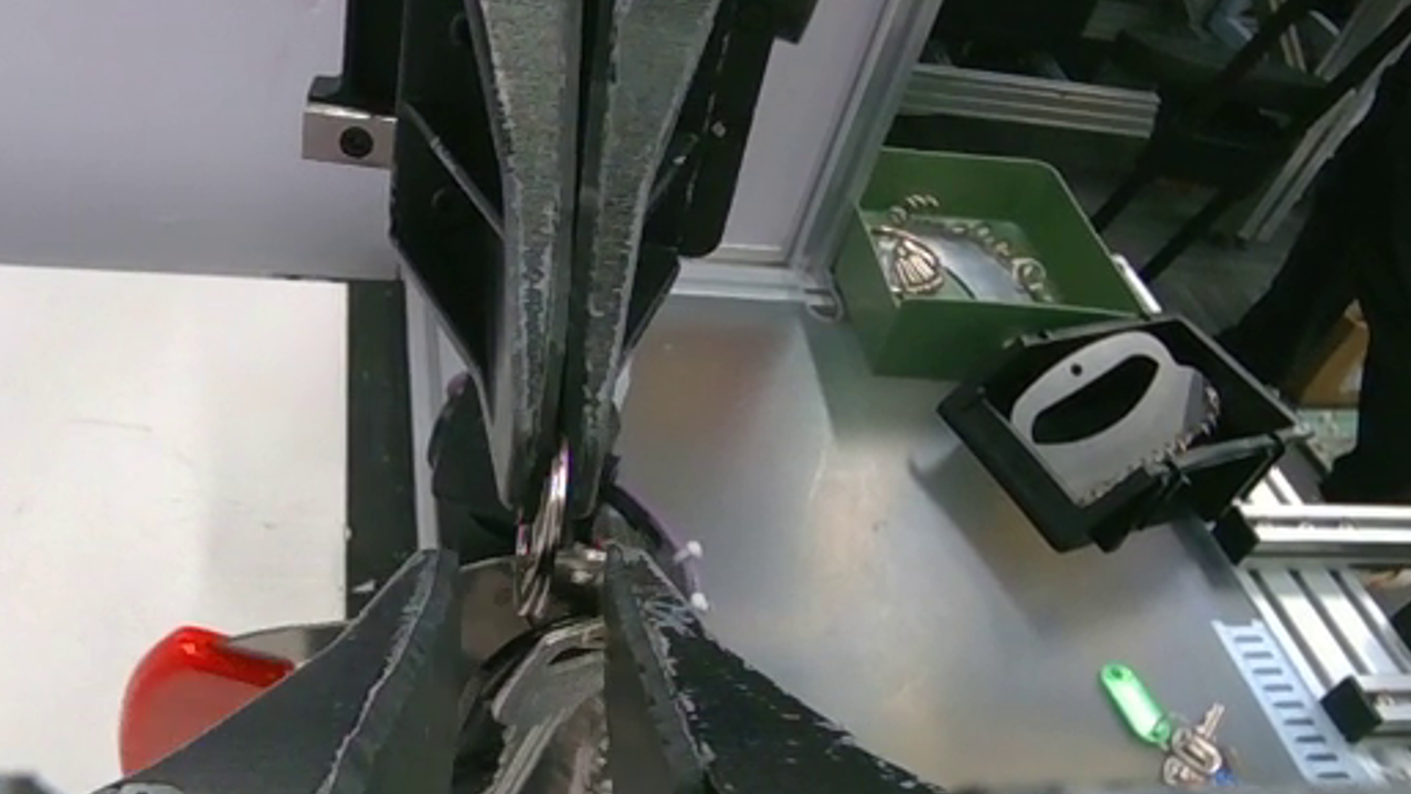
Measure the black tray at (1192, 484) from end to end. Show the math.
Actual size ≈ 14.9 cm
Edges: (1050, 333), (1206, 521)
Size in pixels = √((1206 - 1050)² + (521 - 333)²) = 244 px
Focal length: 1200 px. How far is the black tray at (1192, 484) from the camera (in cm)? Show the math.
Depth = focal length × actual size / size in pixels = 1200 × 14.9 / 244 = 73.3 cm
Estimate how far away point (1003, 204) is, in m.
0.95
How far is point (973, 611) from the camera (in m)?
0.68
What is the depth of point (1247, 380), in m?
0.73
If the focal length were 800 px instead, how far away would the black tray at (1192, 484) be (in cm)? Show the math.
Depth = focal length × actual size / size in pixels = 800 × 14.9 / 244 = 48.9 cm
